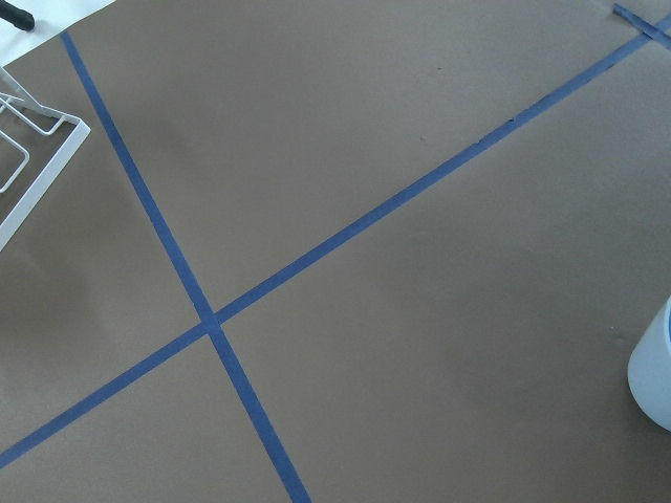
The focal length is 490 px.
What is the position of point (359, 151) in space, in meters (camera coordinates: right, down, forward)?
(0.018, -0.080, 0.381)

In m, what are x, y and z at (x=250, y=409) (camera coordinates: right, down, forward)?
(-0.055, 0.099, 0.313)

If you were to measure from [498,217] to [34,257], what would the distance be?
0.365 metres

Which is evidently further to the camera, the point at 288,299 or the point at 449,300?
the point at 288,299

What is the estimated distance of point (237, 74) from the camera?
443mm

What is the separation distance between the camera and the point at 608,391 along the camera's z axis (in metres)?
0.277

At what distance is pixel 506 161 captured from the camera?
35.2cm

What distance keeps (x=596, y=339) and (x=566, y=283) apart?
38mm

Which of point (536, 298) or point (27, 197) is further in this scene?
point (27, 197)

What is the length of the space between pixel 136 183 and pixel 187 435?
0.213 meters

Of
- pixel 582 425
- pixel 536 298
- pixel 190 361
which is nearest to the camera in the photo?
pixel 582 425

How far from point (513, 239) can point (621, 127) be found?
0.118 metres

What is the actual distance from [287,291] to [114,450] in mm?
152

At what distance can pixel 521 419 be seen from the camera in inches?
11.02

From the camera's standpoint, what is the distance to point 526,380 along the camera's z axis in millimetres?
288

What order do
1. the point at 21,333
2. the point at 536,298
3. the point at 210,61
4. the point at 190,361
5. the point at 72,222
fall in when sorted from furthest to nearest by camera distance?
the point at 210,61
the point at 72,222
the point at 21,333
the point at 190,361
the point at 536,298

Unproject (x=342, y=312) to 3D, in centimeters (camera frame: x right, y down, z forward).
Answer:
(0.4, 3.9, 32.8)

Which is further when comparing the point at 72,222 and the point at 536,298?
the point at 72,222

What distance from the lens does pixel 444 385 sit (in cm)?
29.6

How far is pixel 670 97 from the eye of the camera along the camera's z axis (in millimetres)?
348

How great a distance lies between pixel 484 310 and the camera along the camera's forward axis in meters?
0.310

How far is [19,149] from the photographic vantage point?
44.0 centimetres

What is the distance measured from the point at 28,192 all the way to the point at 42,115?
0.090 m
